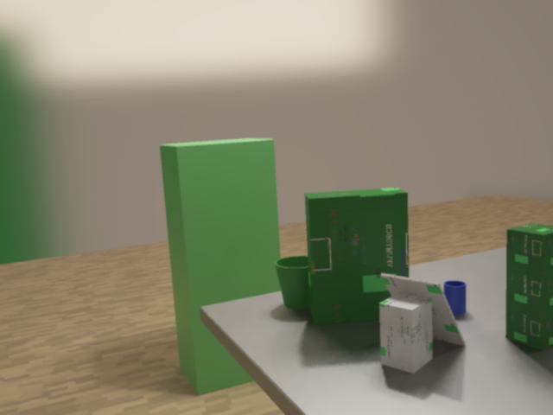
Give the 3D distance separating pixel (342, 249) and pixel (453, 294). 0.20 metres
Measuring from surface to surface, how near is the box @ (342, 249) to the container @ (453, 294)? 0.06 metres
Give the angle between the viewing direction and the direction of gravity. 81 deg
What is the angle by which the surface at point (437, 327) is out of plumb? 36 deg
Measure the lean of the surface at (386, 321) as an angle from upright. 0 deg
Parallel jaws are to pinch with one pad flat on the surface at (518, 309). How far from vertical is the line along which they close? 90 deg
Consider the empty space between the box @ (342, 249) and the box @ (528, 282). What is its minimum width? 0.15 metres
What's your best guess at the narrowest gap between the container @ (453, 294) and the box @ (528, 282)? 0.10 metres
